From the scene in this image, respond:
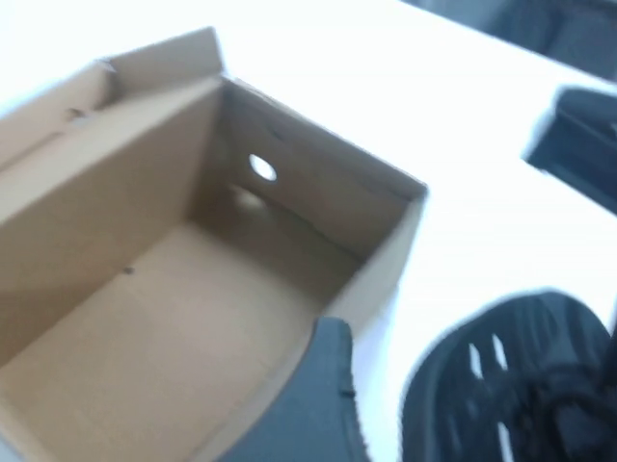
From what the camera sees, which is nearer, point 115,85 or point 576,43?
point 115,85

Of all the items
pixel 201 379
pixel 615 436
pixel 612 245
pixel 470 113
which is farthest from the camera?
pixel 470 113

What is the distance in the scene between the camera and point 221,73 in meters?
0.519

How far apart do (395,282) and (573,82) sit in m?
0.414

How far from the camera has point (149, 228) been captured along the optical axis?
1.750 feet

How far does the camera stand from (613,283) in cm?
54.6

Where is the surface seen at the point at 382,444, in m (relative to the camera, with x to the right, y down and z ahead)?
(0.058, 0.151, 0.442)

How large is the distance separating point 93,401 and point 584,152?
1.292 feet

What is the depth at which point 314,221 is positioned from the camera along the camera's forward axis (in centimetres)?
56.4

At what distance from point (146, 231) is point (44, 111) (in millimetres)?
186

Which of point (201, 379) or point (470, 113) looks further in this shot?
point (470, 113)

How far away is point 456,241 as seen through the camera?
57.0 centimetres

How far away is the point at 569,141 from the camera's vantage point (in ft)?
0.657

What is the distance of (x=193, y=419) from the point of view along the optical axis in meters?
0.448

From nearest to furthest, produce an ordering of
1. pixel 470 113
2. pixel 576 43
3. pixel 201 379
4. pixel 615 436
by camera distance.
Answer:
1. pixel 615 436
2. pixel 201 379
3. pixel 470 113
4. pixel 576 43

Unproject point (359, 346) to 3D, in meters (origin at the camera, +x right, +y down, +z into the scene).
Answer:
(0.046, 0.086, 0.493)

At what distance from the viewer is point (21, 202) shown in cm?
41.4

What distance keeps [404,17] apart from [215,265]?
0.486m

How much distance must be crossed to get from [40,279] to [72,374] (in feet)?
0.262

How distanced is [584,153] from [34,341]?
442mm

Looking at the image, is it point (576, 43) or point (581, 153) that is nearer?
point (581, 153)

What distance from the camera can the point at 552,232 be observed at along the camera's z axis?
582 mm

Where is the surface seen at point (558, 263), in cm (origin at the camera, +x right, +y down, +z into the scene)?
(24.0, 1.8, 55.8)
